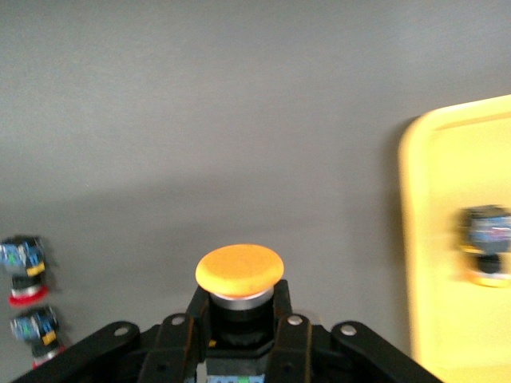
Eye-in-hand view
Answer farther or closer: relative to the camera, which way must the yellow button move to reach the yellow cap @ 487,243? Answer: farther
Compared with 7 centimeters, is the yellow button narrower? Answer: yes
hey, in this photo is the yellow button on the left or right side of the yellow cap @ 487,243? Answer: left
